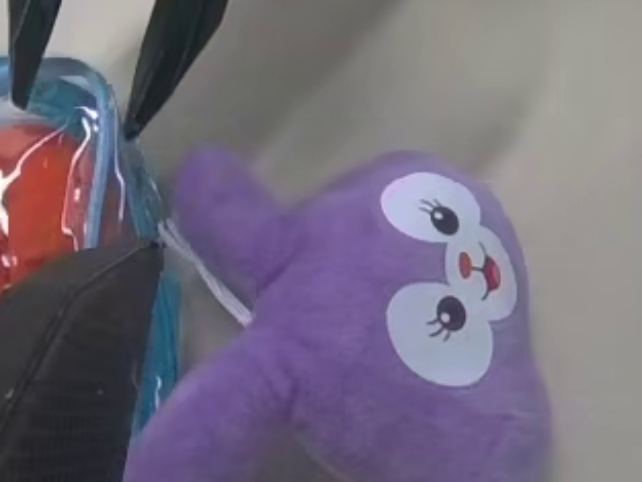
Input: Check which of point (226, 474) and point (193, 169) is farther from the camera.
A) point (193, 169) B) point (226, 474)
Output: A
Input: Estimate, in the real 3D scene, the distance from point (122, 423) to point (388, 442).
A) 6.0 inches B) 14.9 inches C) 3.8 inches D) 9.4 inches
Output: C
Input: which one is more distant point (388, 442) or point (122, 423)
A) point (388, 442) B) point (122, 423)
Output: A
